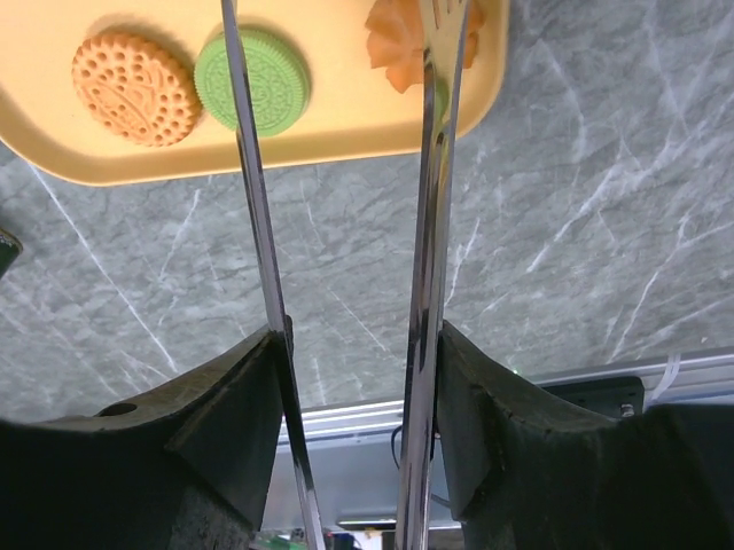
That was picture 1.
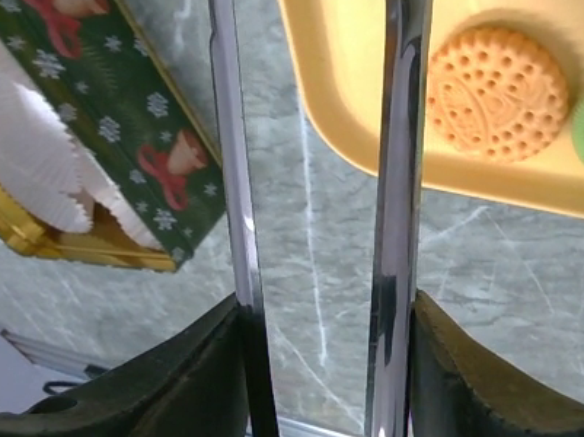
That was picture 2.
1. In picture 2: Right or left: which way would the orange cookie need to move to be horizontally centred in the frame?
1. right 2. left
2
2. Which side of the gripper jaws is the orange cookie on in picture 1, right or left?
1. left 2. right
1
